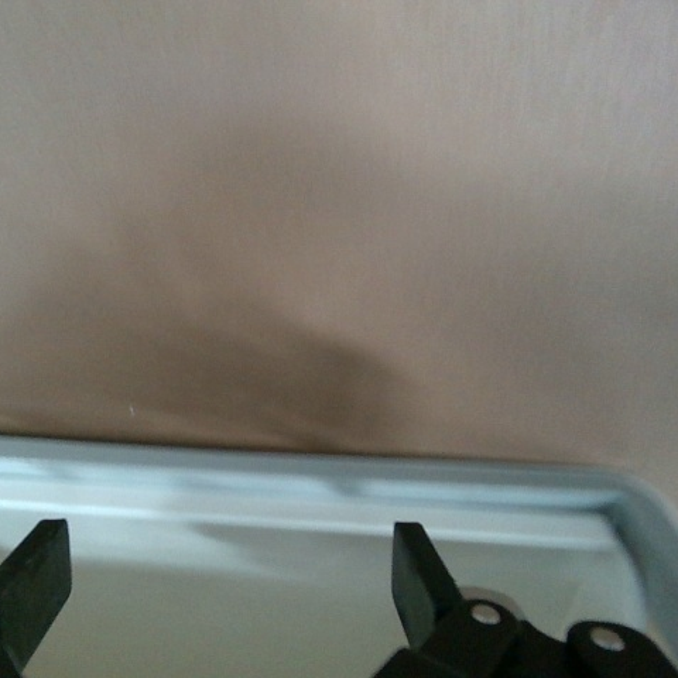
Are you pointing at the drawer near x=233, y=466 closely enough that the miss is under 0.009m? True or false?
False
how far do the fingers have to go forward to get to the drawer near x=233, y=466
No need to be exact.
2cm ahead.
